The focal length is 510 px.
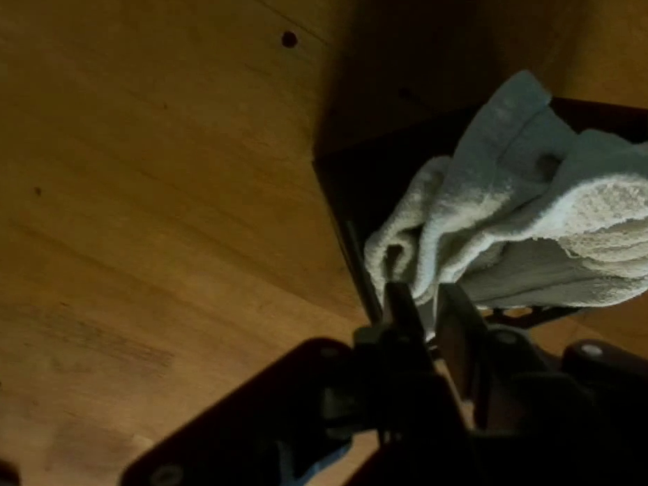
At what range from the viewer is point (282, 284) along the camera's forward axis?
0.358 meters

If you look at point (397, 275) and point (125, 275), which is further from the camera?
point (125, 275)

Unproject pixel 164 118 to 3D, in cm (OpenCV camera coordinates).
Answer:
(-9.6, -7.6, 31.3)

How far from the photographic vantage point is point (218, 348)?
1.214ft

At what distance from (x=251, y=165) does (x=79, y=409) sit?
221 mm

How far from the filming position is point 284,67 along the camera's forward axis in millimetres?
310

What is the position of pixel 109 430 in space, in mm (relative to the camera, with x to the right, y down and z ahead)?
(-160, 140, 384)

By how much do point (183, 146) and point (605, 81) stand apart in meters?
0.274

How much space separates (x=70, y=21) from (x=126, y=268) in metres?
0.151

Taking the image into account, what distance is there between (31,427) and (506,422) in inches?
14.99

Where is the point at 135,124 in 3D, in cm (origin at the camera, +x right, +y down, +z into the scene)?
(-11.4, -7.2, 31.3)

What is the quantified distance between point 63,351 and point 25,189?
11.5 cm

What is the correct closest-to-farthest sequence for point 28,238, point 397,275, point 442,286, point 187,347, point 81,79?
1. point 442,286
2. point 397,275
3. point 81,79
4. point 28,238
5. point 187,347

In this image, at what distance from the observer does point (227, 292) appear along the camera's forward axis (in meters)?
0.356

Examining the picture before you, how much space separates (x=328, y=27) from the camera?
0.999 feet

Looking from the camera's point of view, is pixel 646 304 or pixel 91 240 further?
pixel 646 304

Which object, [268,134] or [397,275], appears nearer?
[397,275]

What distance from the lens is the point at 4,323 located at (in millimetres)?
347

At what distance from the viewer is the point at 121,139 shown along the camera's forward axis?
31.5cm

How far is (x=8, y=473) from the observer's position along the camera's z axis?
38.7 centimetres

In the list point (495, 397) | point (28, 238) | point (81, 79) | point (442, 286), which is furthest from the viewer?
point (28, 238)

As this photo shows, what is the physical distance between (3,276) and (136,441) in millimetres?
154

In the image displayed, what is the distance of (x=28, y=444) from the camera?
1.248 ft
